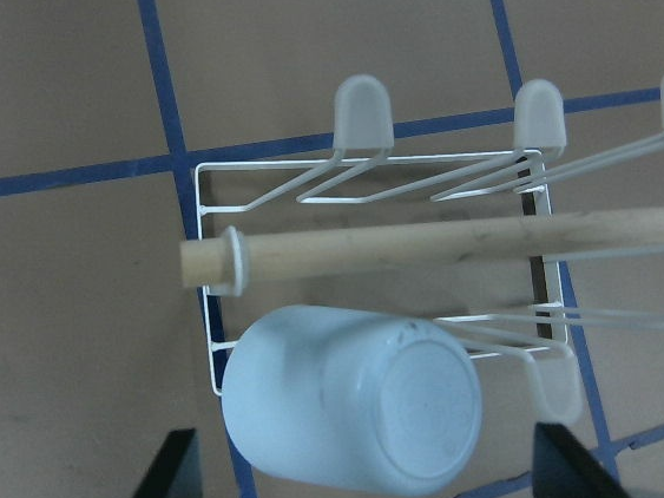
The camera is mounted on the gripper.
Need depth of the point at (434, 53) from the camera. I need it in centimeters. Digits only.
37.2
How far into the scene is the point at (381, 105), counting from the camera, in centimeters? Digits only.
20.0
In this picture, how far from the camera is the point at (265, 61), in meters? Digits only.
0.341
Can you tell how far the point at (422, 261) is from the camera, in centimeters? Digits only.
17.8
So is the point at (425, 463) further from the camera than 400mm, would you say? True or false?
false
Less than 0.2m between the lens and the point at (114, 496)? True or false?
false
